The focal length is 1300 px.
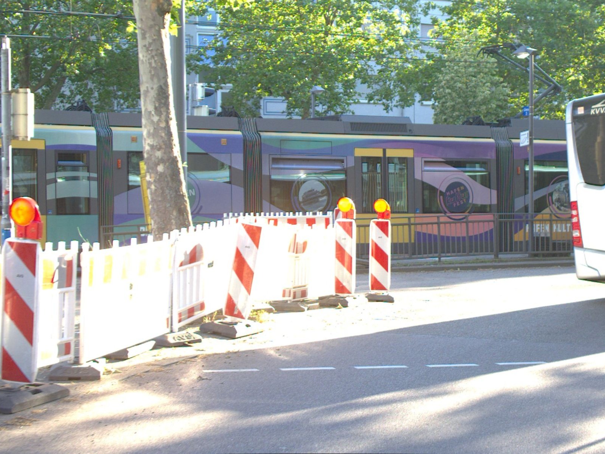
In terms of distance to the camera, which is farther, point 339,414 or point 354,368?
point 354,368

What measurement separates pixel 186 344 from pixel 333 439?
4329 mm

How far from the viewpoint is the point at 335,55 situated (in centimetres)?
4693

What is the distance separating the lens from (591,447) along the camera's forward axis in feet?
27.1

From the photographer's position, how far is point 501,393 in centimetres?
1046

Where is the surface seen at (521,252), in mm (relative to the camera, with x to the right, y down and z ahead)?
(4631, 526, 27370)

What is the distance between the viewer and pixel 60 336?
969 cm

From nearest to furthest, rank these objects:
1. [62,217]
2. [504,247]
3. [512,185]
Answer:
[62,217] < [504,247] < [512,185]

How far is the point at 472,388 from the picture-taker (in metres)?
10.8

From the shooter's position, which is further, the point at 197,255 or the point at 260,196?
the point at 260,196

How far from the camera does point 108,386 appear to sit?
33.9ft

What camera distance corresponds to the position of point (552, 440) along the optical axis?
8.57m

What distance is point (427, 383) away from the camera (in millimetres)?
10900

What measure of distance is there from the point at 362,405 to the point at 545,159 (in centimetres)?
2190

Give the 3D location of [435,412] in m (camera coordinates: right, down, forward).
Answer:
(0.97, 1.34, 9.47)

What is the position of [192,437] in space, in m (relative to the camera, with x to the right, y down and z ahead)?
(-0.71, 1.35, 8.40)

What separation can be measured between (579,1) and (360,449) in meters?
50.6

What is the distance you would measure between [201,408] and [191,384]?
1.14 metres

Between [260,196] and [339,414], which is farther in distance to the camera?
[260,196]

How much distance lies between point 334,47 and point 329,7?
154 cm

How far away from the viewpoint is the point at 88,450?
26.1 ft

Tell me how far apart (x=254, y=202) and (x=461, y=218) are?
282 inches

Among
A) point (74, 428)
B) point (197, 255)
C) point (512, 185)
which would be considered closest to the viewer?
point (74, 428)
